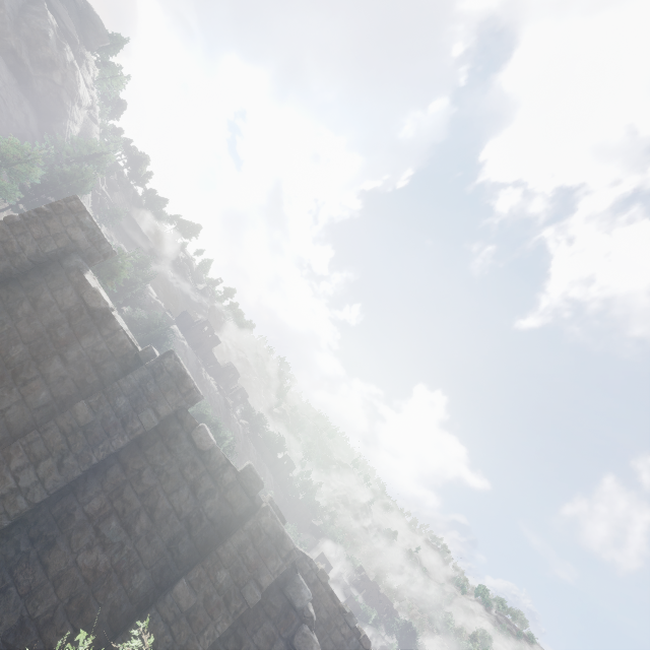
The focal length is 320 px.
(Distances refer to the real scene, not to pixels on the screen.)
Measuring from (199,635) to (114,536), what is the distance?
2.60m

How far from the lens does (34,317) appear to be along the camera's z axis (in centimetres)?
775

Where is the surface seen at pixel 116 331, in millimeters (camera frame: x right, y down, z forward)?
(-5188, 164, 8078)

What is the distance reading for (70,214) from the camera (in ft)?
27.4

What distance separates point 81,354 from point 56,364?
1.72ft

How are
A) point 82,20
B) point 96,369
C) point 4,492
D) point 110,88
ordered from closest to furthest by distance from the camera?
point 4,492, point 96,369, point 82,20, point 110,88

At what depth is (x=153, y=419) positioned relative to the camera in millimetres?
7289

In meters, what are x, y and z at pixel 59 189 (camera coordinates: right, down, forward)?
(-27.53, -14.05, 33.69)

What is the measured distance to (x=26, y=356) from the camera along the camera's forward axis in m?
7.45

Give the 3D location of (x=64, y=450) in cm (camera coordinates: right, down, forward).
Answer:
(-540, 260, 674)

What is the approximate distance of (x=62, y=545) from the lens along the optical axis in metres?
6.57

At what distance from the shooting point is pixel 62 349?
7668mm

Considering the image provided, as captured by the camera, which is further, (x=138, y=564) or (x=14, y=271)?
(x=14, y=271)

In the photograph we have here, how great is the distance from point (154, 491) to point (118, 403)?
83.0 inches

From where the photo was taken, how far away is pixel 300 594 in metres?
7.28

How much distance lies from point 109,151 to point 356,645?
58.5m

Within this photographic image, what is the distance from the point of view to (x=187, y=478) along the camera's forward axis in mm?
7457

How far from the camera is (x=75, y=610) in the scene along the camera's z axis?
6.33 metres

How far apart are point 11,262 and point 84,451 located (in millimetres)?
4816

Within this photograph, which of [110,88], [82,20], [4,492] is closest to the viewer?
[4,492]

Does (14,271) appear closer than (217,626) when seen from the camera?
No

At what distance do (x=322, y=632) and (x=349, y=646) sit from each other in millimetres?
1483
